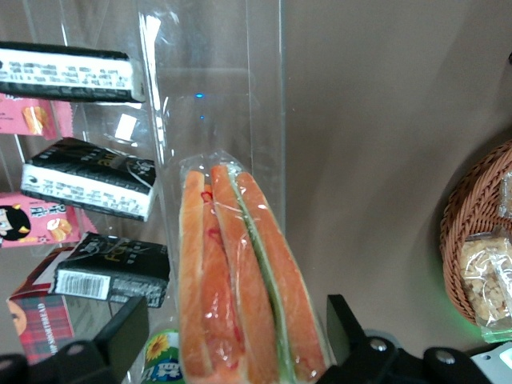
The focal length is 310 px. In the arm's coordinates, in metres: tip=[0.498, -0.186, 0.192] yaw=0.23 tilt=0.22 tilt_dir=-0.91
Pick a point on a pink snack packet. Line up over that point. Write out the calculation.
Pink snack packet: at (30, 222)
Where the gripper would land: (234, 182)
Gap right in the picture ≈ -0.178 m
Gap up in the picture ≈ -0.007 m
Picture right, in the arm's axes = (cos(yaw), sin(yaw)) = (cos(0.23), sin(0.23)) = (0.974, 0.228)
Picture up, in the arm's axes = (-sin(yaw), cos(yaw)) = (-0.228, 0.974)
Move = gap right × picture right + gap up × picture up = -0.178 × (0.974, 0.228) + (-0.007) × (-0.228, 0.974) = (-0.172, -0.047) m
Goal = tip + move = (0.498, -0.186) + (-0.172, -0.047) = (0.326, -0.233) m
Length of the move = √((-0.172)² + (-0.047)²) = 0.178 m
Lined up before the move (within 0.02 m)? 0.178 ≥ 0.02, so no
